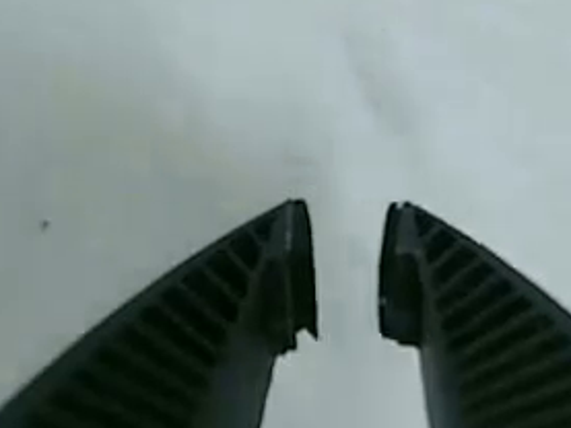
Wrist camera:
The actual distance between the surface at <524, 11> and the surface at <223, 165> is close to 2.0 inches.
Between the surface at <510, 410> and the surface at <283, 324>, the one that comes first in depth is the surface at <510, 410>.
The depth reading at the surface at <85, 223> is 5.7 inches.
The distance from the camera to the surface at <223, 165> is 5.5 inches.
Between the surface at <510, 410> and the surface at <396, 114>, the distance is 2.2 inches.
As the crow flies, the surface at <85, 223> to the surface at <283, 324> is 1.6 inches.
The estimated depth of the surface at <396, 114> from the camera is 5.4 inches.
